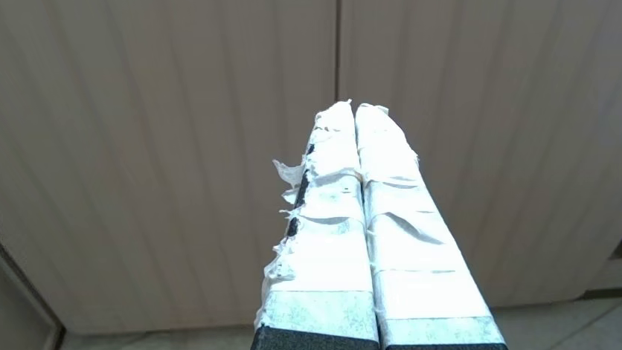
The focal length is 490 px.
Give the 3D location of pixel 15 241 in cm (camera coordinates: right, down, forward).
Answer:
(-37.3, 8.3, 62.1)

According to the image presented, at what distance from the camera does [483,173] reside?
0.573 m

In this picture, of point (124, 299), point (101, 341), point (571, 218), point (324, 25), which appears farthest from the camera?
point (101, 341)

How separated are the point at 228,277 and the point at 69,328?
0.986 ft

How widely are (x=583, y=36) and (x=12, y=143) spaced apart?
0.570 metres

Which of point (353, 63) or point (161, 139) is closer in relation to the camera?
point (353, 63)

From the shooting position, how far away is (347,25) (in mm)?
419

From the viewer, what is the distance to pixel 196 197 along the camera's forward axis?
0.571 m

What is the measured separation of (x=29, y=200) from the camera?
0.563m

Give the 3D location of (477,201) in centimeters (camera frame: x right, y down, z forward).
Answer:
(20.8, 3.2, 61.0)

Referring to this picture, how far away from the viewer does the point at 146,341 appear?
2.768 ft

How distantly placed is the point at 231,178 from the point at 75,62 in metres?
0.200

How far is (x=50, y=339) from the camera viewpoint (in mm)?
823

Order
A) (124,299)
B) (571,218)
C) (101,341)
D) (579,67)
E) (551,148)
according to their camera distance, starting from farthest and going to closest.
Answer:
(101,341)
(124,299)
(571,218)
(551,148)
(579,67)

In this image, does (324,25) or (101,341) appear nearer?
(324,25)

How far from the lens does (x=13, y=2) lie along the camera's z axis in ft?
1.269

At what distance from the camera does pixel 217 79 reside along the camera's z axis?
45.1 centimetres

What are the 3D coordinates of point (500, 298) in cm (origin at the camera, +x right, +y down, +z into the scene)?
(30.9, 20.1, 80.3)

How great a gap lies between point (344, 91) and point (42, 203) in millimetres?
375

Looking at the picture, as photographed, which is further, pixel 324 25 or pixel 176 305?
pixel 176 305

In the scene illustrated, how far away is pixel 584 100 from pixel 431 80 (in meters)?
0.170

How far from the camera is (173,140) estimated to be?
506 millimetres

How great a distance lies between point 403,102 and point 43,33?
0.332m
